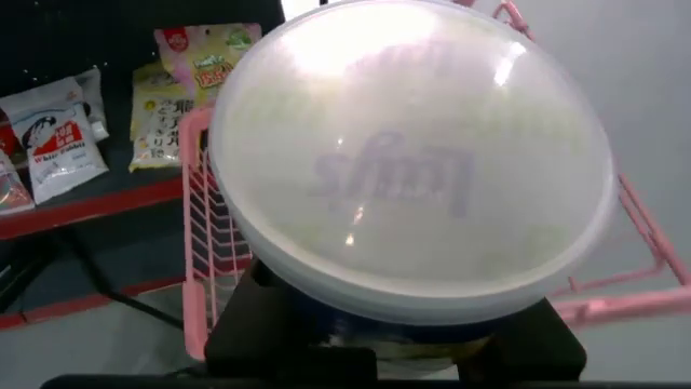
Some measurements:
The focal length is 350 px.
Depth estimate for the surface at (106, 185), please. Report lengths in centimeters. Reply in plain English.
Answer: Somewhere near 66.5cm.
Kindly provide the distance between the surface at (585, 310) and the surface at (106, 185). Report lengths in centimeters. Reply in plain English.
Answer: 75.2cm or so.
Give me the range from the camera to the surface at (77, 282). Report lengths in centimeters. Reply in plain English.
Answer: Somewhere near 100.0cm.
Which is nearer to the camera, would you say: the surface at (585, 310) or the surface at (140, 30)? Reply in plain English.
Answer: the surface at (585, 310)
